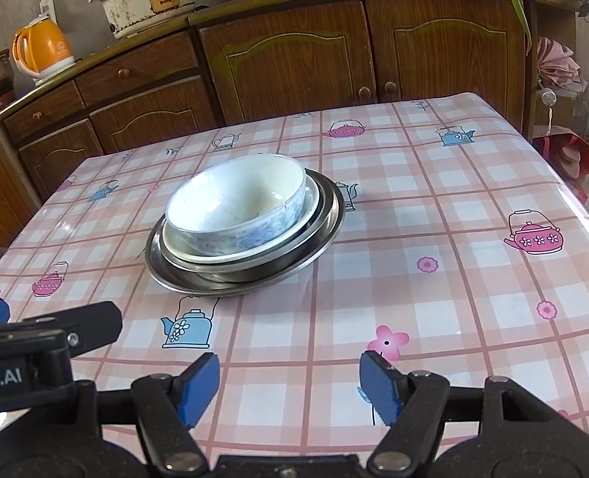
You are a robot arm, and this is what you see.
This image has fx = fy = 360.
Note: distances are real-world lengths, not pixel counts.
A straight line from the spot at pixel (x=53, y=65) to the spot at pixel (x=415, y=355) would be 1219 mm long.
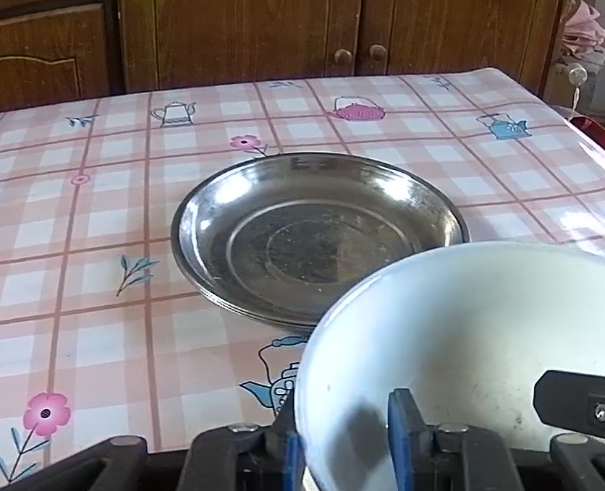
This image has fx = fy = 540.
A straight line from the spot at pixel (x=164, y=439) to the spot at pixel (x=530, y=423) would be 191 mm long.
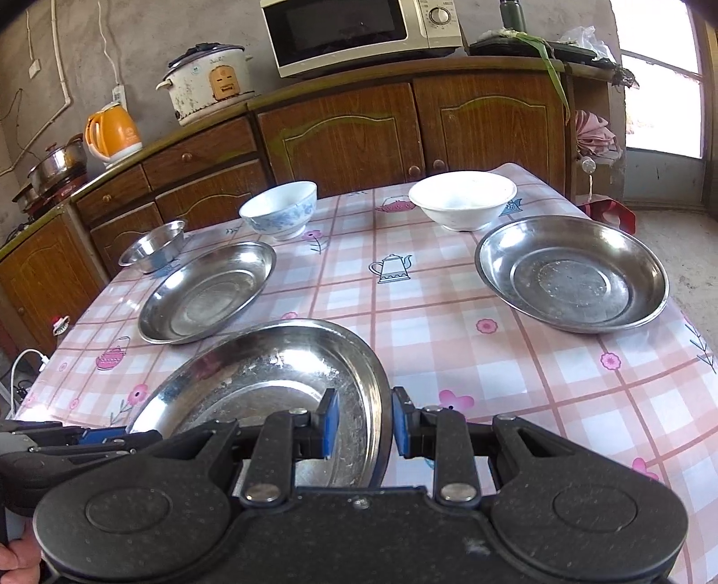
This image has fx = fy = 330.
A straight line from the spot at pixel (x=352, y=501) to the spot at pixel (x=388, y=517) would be 8 mm long.
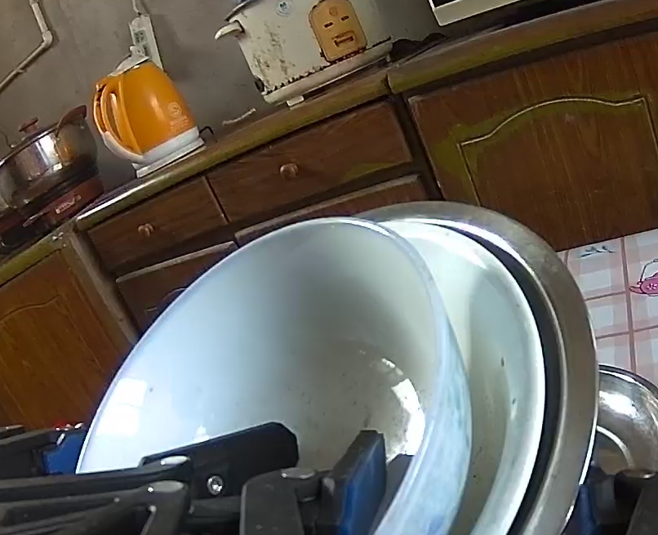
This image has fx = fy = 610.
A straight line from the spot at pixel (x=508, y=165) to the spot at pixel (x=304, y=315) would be 678 mm long.
